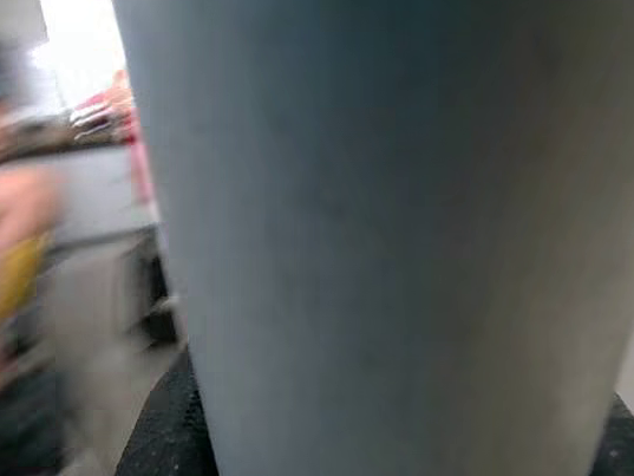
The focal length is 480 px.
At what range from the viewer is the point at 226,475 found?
2.41 inches

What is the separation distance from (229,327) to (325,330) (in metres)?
0.012

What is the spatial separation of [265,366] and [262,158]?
0.076 ft

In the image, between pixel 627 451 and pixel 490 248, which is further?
pixel 627 451

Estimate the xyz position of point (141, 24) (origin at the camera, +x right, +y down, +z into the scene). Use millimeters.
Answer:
(-16, -20, 43)

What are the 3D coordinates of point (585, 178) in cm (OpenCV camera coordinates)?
(2.3, -0.5, 4.0)

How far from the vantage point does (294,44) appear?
3.7 centimetres

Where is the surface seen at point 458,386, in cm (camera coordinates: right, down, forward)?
(1.4, 1.5, 4.7)

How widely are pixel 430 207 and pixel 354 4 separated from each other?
0.056ft

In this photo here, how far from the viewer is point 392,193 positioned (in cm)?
3.9

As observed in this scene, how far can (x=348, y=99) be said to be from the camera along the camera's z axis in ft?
0.122

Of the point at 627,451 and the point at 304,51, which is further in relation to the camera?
the point at 627,451

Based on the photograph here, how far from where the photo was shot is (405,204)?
40 millimetres

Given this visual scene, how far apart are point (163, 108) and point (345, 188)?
20 mm

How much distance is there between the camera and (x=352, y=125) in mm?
38

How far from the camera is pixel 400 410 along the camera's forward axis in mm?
49

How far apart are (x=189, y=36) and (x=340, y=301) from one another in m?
0.027

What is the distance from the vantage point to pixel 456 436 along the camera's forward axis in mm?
51

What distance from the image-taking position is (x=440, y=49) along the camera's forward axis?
35 mm

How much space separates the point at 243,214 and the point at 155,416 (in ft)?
0.119
